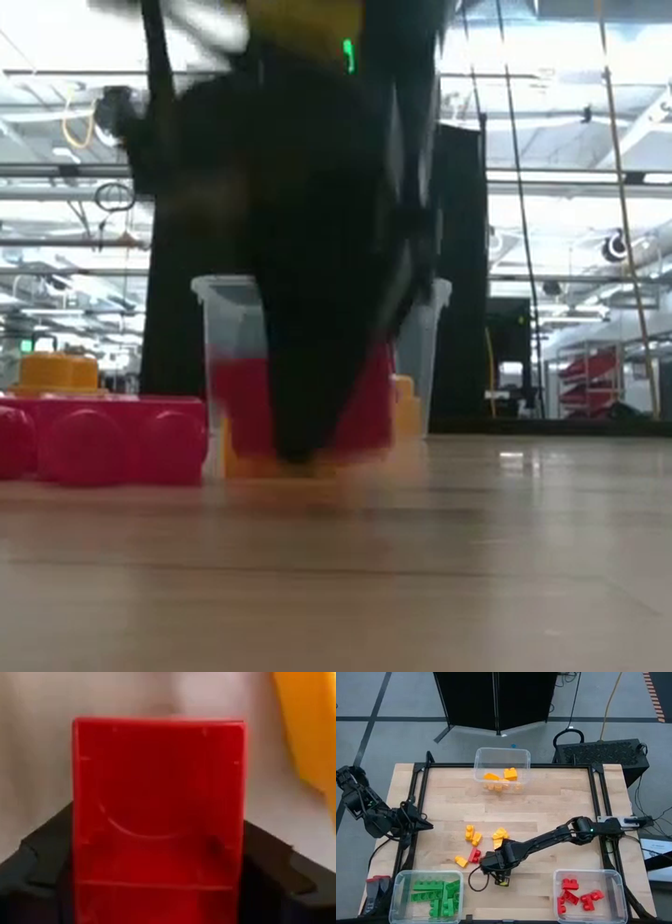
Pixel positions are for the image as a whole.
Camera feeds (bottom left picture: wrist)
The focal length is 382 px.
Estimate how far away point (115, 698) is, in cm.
11.9
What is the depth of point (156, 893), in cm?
7.2
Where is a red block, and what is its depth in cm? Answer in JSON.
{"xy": [159, 816], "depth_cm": 7.5}
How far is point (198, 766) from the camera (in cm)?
7.2
